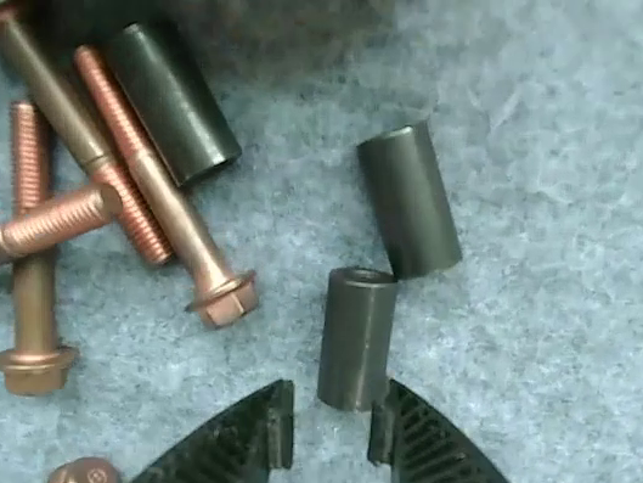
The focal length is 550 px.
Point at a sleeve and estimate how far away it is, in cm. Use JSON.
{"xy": [356, 337], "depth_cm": 13.4}
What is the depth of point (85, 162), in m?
0.134
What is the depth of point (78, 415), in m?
0.160
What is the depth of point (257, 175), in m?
0.141
